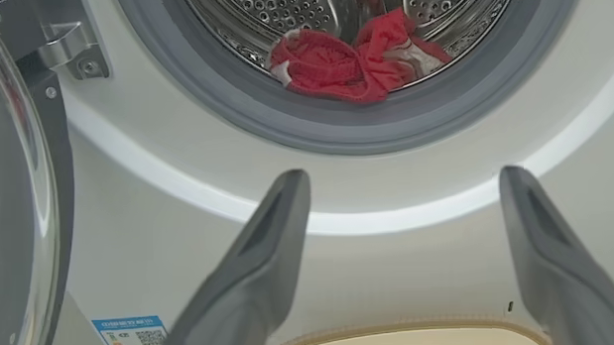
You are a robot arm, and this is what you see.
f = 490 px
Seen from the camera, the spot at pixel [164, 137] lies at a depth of 38.1 cm.
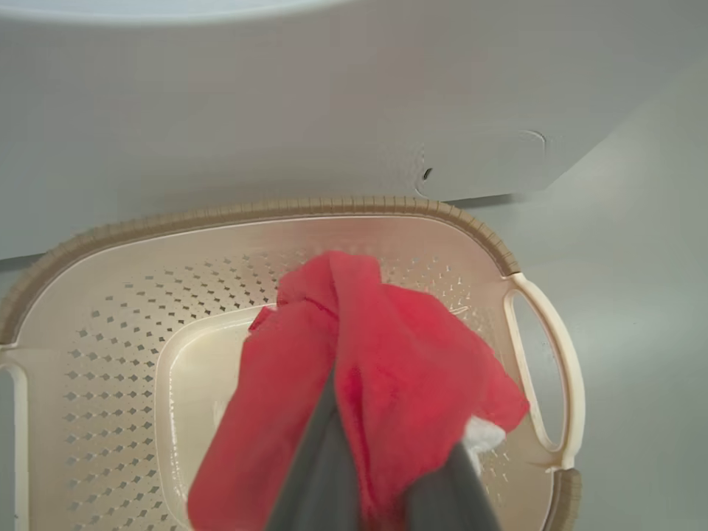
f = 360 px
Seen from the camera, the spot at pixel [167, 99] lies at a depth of 15.0 cm.
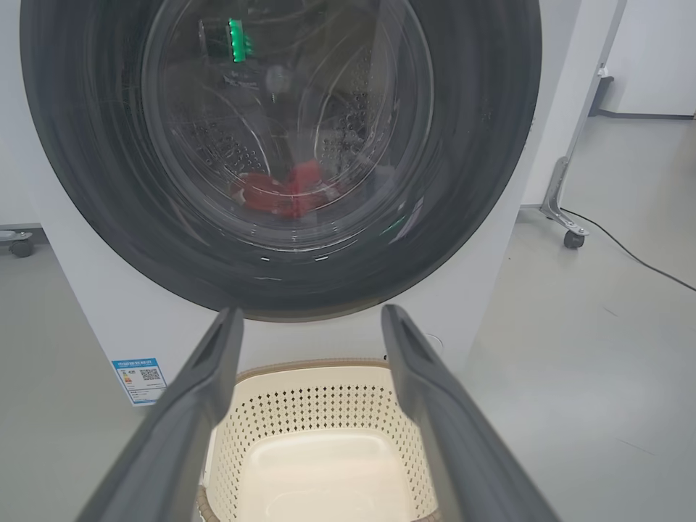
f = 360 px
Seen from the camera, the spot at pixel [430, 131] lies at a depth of 37.4 cm.
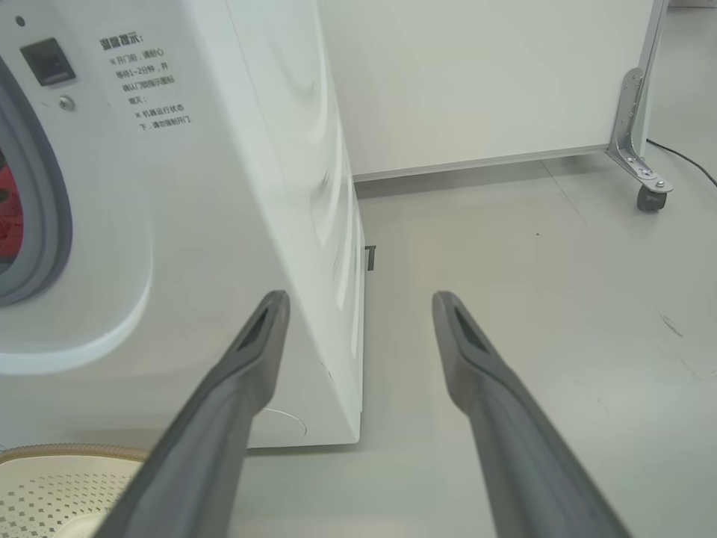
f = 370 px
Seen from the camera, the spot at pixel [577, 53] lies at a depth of 65.6 cm.
